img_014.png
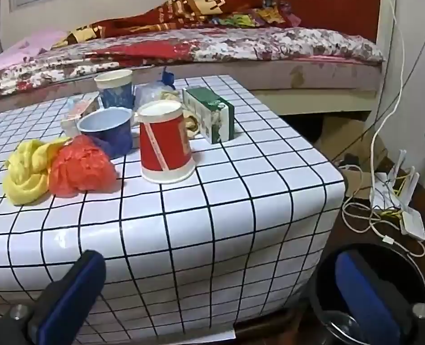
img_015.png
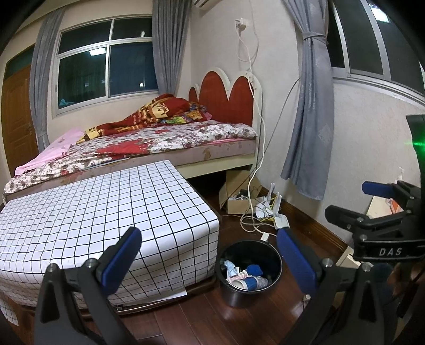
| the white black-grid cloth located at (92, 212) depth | 0.44 metres |
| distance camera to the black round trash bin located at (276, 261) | 0.53 metres |
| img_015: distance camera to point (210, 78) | 1.53 metres |
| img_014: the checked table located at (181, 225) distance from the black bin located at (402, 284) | 0.48 metres |
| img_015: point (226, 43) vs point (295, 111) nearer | point (295, 111) |
